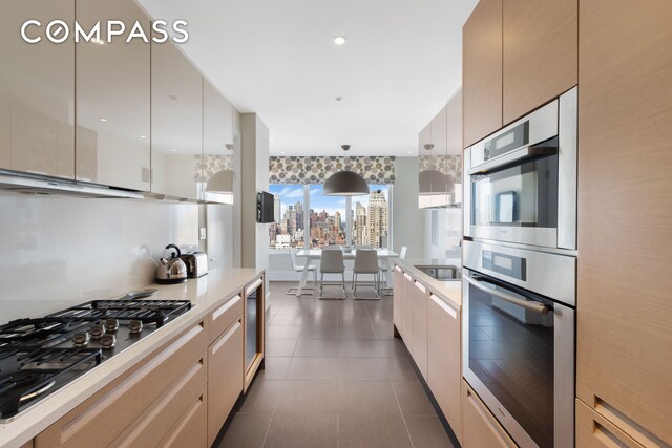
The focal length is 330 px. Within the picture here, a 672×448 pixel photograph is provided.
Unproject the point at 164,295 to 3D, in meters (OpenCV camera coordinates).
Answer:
(-1.01, 0.42, 1.93)

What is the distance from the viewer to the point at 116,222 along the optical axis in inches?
76.0

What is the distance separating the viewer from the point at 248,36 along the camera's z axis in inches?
101

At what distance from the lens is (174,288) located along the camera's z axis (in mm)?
2135

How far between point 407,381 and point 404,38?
2.77 m

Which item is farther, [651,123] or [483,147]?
[483,147]

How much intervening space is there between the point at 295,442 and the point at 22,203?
183 centimetres

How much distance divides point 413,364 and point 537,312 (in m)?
2.21

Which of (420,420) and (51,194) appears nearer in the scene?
(51,194)

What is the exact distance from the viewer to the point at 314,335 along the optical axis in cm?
376

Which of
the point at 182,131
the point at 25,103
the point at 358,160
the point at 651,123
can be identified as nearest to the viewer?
the point at 651,123

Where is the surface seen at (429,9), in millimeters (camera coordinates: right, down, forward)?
(647, -1475, 2254)

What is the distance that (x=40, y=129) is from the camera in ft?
3.28

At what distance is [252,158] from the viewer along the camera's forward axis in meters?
4.43

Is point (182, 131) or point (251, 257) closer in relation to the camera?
point (182, 131)

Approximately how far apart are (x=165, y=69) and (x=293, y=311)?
12.1ft

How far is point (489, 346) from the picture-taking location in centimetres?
136

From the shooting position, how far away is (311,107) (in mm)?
4133

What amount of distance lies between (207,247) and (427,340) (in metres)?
2.23

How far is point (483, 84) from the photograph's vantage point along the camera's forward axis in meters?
1.46

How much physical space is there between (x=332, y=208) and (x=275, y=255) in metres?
1.65

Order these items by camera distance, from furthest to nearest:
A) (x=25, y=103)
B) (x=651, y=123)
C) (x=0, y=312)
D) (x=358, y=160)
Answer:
(x=358, y=160), (x=0, y=312), (x=25, y=103), (x=651, y=123)

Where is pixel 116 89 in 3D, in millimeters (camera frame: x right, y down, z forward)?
(-933, -570, 1389)
